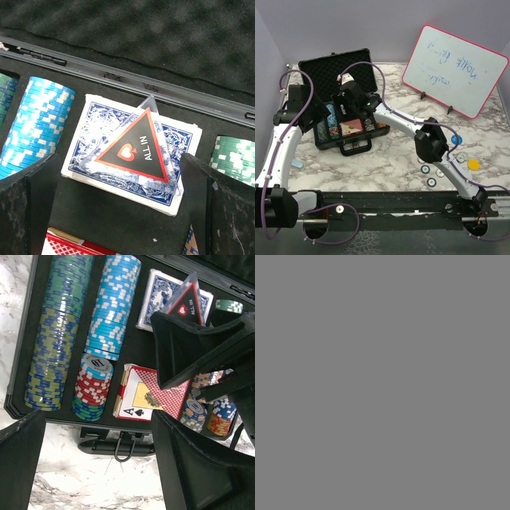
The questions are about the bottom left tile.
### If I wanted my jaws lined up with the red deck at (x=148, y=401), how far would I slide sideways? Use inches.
right by 2.2 in

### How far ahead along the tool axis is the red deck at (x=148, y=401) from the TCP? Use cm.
about 8.6 cm

